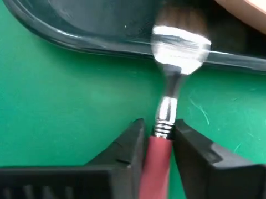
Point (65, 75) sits 11.3 centimetres from the camera.
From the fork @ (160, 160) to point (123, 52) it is 6.2 centimetres.
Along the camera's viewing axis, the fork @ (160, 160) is 9.3 centimetres out.
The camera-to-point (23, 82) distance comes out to 11.3 centimetres.
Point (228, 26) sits 11.1 centimetres from the camera.
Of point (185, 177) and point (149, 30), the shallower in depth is point (185, 177).
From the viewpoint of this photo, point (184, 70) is 9.8 centimetres away.
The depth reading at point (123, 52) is 10.1 centimetres.
